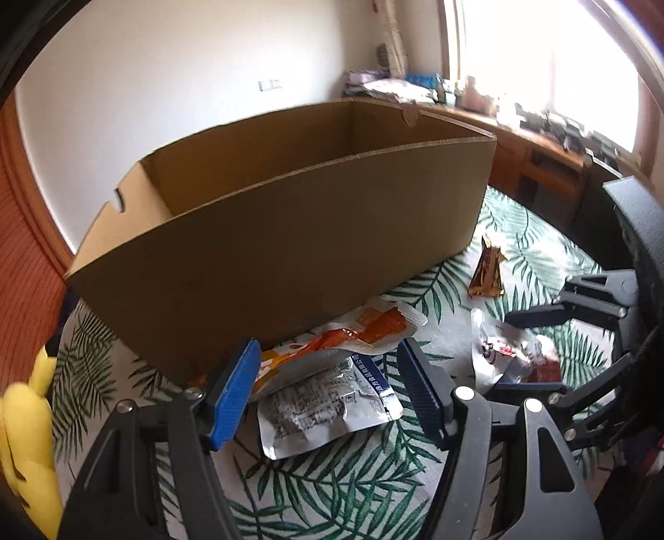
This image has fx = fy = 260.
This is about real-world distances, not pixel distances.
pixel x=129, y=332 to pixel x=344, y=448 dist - 0.140 m.
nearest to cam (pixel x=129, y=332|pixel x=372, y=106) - Pixel x=129, y=332.
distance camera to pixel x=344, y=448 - 0.126 m.
